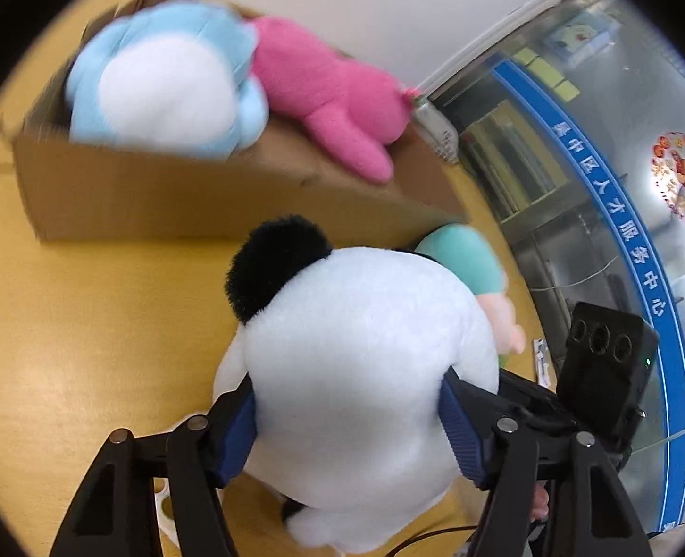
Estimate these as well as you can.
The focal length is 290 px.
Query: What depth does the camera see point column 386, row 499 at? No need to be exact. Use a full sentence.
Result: The picture puts point column 386, row 499 at a depth of 9 centimetres.
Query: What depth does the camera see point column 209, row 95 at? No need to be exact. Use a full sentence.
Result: The picture puts point column 209, row 95 at a depth of 13 centimetres.
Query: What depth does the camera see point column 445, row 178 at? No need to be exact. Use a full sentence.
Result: The picture puts point column 445, row 178 at a depth of 35 centimetres.
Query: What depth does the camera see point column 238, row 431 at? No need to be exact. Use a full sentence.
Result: The picture puts point column 238, row 431 at a depth of 8 centimetres.
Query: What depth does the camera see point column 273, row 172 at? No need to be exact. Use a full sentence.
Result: The picture puts point column 273, row 172 at a depth of 15 centimetres.
